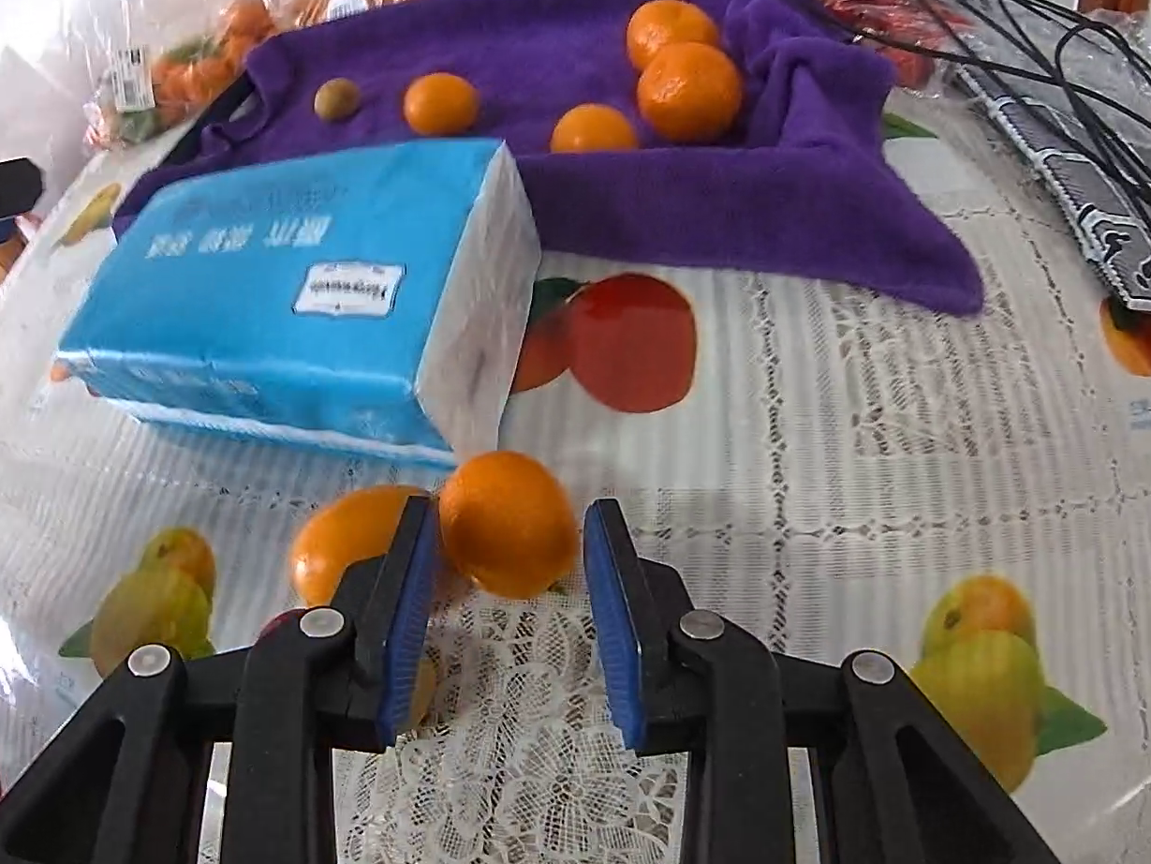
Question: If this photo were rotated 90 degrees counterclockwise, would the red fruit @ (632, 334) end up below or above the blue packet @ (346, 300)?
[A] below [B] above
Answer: B

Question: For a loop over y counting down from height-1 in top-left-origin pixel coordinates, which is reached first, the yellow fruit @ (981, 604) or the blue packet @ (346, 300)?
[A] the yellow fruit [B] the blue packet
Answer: A

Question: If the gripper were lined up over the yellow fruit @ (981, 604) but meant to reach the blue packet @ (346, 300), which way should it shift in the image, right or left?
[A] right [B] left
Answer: B

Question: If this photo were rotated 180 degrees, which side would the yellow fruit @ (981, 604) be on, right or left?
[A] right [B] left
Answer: B

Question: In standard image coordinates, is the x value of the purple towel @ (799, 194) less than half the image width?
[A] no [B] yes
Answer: A

